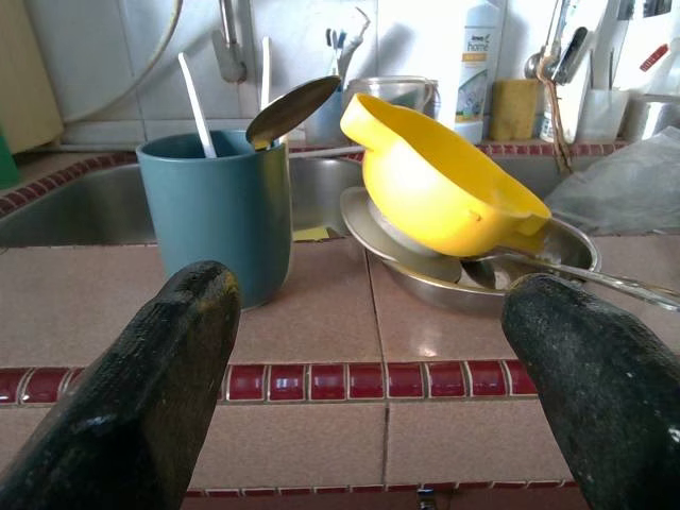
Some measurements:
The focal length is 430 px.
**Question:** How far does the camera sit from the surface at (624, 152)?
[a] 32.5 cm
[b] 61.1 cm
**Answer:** b

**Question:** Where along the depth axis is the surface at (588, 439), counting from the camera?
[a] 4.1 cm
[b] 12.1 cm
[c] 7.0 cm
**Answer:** c

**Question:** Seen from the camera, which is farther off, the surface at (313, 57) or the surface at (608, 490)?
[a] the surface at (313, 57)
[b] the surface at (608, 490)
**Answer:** a

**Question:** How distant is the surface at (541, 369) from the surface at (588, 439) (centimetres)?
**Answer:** 1.7 cm.

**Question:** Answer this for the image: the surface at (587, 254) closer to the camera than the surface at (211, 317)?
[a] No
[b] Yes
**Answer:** a

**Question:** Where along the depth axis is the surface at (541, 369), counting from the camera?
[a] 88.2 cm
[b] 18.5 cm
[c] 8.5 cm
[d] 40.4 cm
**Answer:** c

